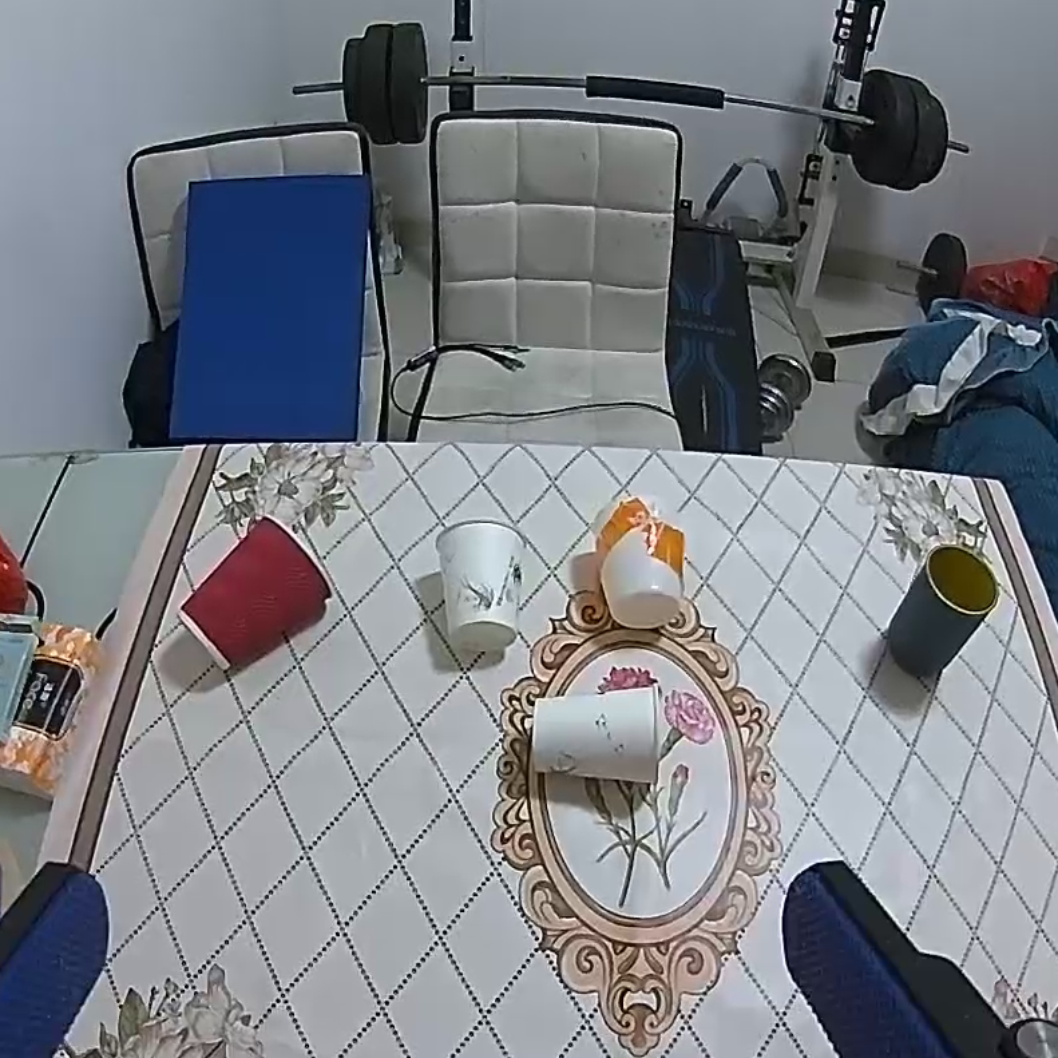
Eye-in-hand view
<question>The red cup doesn't move. Which way, right or left, does the printed flower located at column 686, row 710 need to travel in the image to reach it?</question>
<answer>left</answer>
<question>Given a maximum jaw aperture of 17 centimetres, is the red cup narrow enough to be grasped between the jaws? Return a boolean.</question>
<answer>true</answer>
